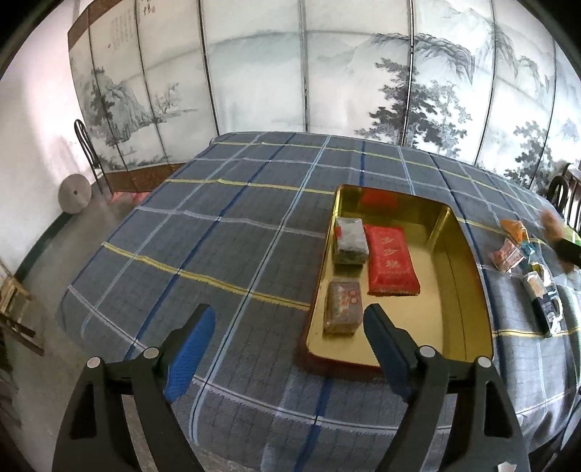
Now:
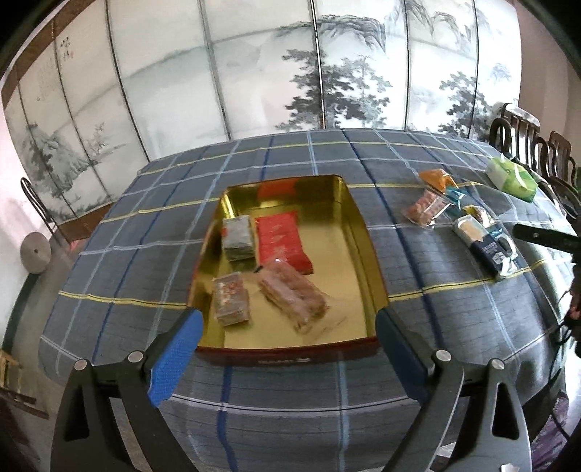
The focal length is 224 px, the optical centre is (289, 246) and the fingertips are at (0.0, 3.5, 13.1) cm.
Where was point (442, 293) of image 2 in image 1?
[510, 338]
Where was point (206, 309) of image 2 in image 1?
[312, 312]
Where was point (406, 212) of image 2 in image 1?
[493, 256]
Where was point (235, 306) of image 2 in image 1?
[354, 316]
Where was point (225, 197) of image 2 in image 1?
[338, 194]
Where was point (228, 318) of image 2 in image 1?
[341, 327]
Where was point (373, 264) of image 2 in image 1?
[473, 299]
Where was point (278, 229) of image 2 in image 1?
[390, 243]
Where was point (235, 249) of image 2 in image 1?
[351, 253]
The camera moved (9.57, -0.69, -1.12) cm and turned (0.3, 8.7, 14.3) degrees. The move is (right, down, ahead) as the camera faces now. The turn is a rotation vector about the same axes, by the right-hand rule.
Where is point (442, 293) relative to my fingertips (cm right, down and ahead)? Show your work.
In image 1: (510, 338)
Lens distortion: too large to triangulate
Depth: about 20.6 cm
Right of the camera: about 17.2 cm
Down from the camera: about 5.3 cm
From the fingertips = (right, down, depth) - fingertips = (17.2, 5.3, 20.6) - (0.0, 3.5, 13.1) = (17.2, 1.8, 7.5) cm
Between the fingers? no
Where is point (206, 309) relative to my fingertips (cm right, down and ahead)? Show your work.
In image 1: (312, 312)
Lens distortion: too large to triangulate
Depth: about 22.0 cm
Right of the camera: about -8.9 cm
Down from the camera: about 6.7 cm
From the fingertips = (right, down, depth) - fingertips = (-8.9, 6.7, 22.0) - (0.0, 3.5, 13.1) = (-8.9, 3.2, 8.9) cm
Between the fingers? no
